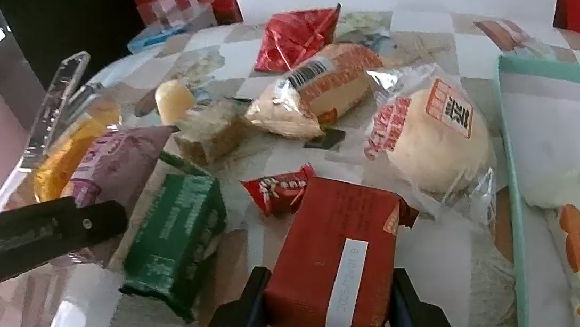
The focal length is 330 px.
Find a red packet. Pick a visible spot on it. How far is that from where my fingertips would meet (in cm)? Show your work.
Where the fingertips would meet: at (327, 279), depth ~ 12.9 cm
Red packet: at (276, 194), depth ~ 16.8 cm
Forward = object depth - fingertip depth = 16.8 - 12.9 = 3.9 cm
Right of the fingertips ~ -2.6 cm
Down from the fingertips ~ -3.4 cm
Total distance = sqrt(forward**2 + right**2 + down**2) = sqrt(3.9**2 + (-2.6)**2 + (-3.4)**2) = 5.8 cm
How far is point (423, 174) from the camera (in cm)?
13.3
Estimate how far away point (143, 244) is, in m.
0.15
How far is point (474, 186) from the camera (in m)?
0.15
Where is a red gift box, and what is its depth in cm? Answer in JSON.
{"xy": [326, 297], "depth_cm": 9.9}
